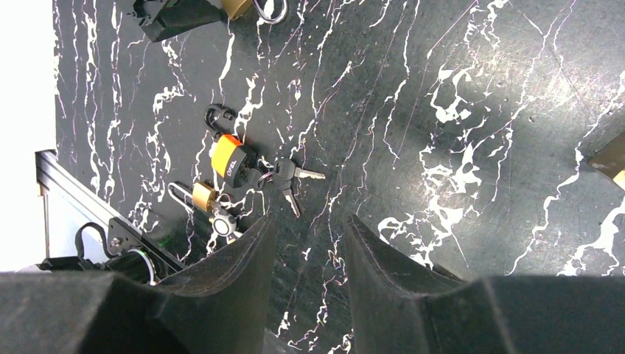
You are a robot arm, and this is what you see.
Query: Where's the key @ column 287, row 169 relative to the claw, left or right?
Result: left
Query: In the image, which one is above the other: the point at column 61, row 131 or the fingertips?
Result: the point at column 61, row 131
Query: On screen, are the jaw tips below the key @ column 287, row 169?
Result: yes
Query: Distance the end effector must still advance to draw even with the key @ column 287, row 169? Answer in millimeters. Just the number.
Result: 133
